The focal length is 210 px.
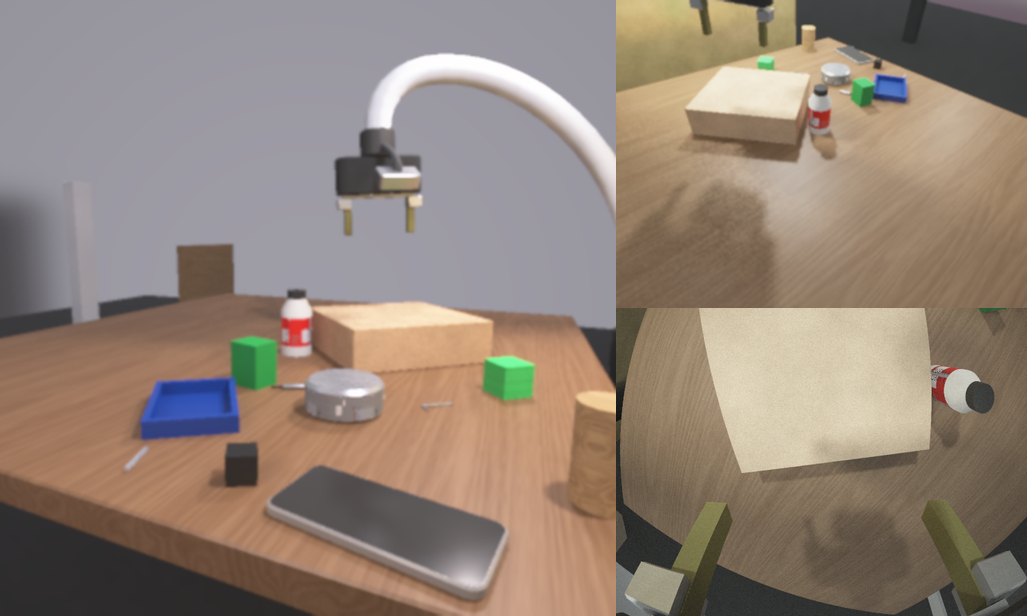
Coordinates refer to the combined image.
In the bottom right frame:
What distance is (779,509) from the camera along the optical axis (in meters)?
0.34

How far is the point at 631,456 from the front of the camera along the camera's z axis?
298 mm

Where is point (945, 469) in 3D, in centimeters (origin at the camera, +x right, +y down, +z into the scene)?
(20.4, 1.3, 29.9)

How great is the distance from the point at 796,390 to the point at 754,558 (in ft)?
1.28

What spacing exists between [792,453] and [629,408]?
0.33m

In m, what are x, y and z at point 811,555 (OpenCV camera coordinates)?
(-0.021, 0.197, 0.403)

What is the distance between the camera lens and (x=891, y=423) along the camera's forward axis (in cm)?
20.2

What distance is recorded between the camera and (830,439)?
8.36 inches

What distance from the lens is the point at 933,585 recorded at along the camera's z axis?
49.5 centimetres

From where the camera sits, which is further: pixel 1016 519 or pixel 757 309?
pixel 1016 519

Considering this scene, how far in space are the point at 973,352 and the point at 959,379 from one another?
0.12m

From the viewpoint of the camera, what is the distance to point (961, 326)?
0.19 metres

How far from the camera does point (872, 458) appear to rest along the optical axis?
0.29 meters

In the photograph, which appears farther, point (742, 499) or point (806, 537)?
point (806, 537)

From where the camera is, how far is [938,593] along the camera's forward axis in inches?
51.78

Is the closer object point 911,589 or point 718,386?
point 718,386

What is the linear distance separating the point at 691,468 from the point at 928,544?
49.6 centimetres

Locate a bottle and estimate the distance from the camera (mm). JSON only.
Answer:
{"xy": [960, 390], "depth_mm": 162}

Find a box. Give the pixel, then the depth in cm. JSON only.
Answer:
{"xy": [819, 378], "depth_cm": 18.3}
